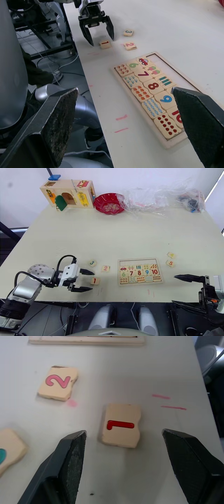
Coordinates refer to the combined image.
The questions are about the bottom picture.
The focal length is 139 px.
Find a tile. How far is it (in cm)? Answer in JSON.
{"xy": [120, 425], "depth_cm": 10.8}
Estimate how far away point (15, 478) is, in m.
0.092
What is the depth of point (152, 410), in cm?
11.9
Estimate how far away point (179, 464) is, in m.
0.081
